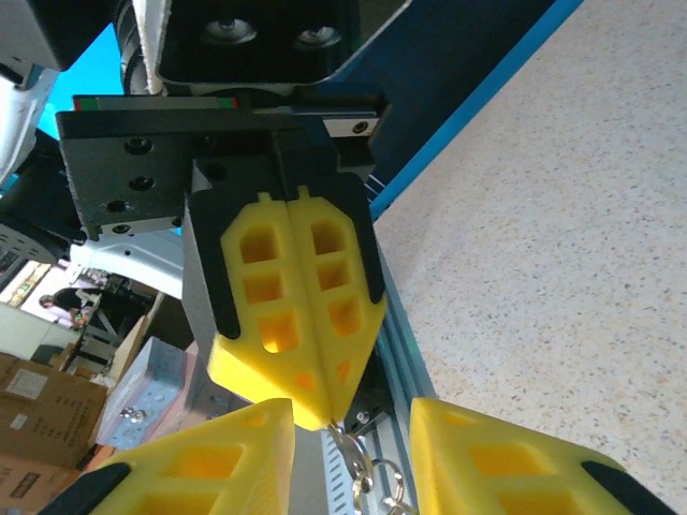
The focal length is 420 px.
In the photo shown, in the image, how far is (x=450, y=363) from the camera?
422 millimetres

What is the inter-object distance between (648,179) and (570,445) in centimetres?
37.4

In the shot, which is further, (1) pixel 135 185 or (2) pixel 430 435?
(1) pixel 135 185

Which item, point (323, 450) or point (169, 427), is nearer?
point (323, 450)

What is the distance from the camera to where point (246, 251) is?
110 mm

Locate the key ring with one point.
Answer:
(376,477)

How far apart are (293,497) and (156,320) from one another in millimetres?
1672

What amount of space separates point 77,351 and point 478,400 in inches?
166.59

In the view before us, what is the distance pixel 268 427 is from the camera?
7.6cm

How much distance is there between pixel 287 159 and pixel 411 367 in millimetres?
386

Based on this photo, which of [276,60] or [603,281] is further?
[603,281]

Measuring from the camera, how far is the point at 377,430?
0.454 m

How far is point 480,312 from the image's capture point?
1.397 ft

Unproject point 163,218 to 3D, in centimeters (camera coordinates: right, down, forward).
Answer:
(-5.9, -1.4, 13.6)

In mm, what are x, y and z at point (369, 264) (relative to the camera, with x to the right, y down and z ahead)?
(7, 1, 122)

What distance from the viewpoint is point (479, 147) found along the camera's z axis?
574mm

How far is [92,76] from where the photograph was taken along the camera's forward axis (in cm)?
59.2

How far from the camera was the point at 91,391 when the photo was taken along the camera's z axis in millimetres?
1712
